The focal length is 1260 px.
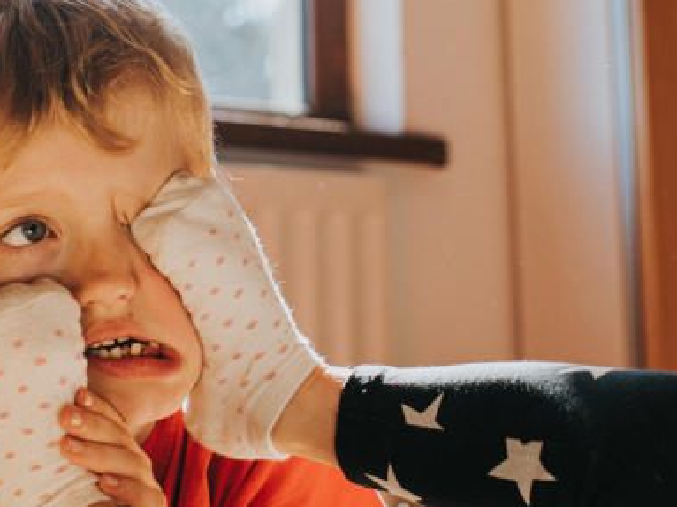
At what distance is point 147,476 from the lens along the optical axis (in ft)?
2.04

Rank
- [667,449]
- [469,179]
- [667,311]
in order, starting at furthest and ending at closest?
[469,179] → [667,311] → [667,449]

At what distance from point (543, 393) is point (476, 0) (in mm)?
1116

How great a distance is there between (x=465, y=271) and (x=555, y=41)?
0.31m

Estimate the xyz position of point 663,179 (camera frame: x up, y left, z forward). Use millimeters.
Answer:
(82, -356, 1382)

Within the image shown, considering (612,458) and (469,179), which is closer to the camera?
(612,458)

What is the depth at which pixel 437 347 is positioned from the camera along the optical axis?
1595 mm

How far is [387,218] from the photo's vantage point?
1.53m

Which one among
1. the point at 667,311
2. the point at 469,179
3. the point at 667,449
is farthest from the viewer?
the point at 469,179

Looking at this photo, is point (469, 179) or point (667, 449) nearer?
point (667, 449)

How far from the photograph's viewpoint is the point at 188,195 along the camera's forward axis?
0.67 meters

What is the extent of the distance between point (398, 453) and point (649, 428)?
12cm

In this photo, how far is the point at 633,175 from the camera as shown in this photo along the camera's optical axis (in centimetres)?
147

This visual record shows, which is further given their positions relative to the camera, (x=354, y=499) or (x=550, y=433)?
(x=354, y=499)

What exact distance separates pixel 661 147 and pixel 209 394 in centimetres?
84

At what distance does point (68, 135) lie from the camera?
659 millimetres

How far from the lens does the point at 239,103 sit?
63.7 inches

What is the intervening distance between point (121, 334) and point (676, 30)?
93cm

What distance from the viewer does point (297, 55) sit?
1.67 metres

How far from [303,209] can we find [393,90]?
24 cm

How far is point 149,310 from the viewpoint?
2.17ft

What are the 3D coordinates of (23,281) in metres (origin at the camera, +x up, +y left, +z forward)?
(-0.01, 0.16, 0.65)

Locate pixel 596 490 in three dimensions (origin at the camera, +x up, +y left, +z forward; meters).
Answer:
(-0.11, -0.12, 0.57)
